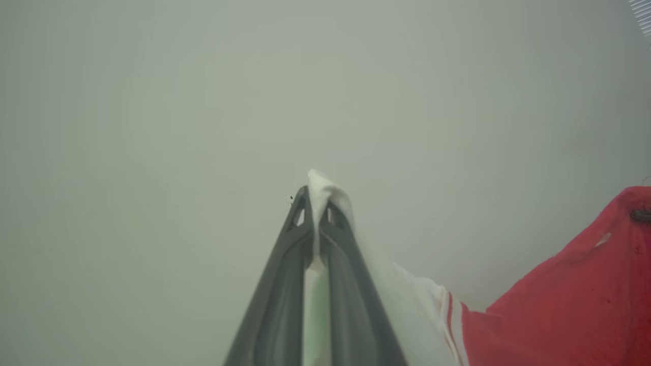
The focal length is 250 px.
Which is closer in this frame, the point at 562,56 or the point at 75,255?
the point at 75,255

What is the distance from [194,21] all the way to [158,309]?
41.0 centimetres

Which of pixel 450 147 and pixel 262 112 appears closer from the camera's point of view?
pixel 262 112

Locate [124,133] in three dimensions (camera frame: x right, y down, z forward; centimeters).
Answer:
(-27.5, -5.7, 33.2)

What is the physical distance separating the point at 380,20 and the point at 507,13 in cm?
20.5

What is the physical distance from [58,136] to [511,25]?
0.68 metres

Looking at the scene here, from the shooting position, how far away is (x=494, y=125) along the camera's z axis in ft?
1.29

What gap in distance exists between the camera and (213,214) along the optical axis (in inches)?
13.74

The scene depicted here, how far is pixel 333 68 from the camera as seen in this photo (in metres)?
0.35

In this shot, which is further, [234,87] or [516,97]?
[516,97]

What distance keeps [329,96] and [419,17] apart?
181mm

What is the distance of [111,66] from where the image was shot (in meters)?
0.33

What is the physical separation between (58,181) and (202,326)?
0.29 m

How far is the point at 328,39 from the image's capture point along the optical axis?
356 mm

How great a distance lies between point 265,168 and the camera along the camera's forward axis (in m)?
0.36

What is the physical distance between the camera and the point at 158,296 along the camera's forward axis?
0.35m

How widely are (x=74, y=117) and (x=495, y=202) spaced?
2.143 feet

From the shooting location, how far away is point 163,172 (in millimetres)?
338

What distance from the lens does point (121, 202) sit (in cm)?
33.9

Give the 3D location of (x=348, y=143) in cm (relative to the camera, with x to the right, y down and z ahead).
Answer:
(3.4, -4.8, 37.5)

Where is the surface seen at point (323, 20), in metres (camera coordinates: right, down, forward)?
(-0.004, -0.222, 0.354)
